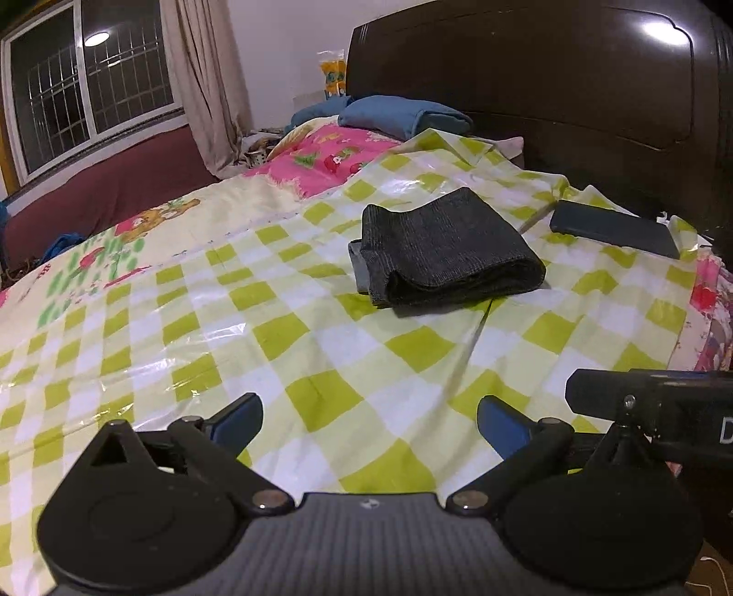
Could you estimate how far point (339, 358) is from the camera? Answer in mm.
338 mm.

Range to point (175, 129)? Answer in mm.
1667 mm.

How much extra distance from the camera does point (369, 132) have compared with point (326, 369)? Answer in mm.
516 mm.

What depth does the camera see point (156, 422) at? Answer in mm.
289 mm.

Judging by depth only, is point (510, 244) nearer to the viewer than point (486, 188)?
Yes.

What's the length of the vector from point (339, 358) to point (156, 422)? Answer in mm.
203 mm.

Please give distance of point (369, 132) from point (510, 244). Answer in mm.
636 mm.

